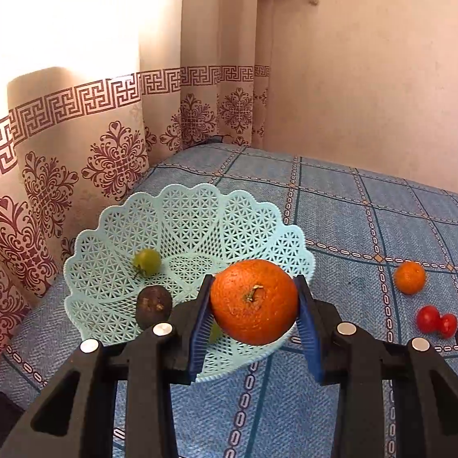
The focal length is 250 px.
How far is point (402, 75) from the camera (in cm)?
80.3
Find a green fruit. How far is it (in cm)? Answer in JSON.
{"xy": [148, 260], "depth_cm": 22.6}
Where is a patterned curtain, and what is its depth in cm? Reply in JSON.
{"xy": [52, 180], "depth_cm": 29.2}
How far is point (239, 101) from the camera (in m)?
0.711
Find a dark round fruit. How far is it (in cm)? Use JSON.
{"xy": [154, 306], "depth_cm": 18.1}
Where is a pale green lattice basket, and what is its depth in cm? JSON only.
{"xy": [190, 221], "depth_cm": 28.3}
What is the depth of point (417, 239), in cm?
32.0
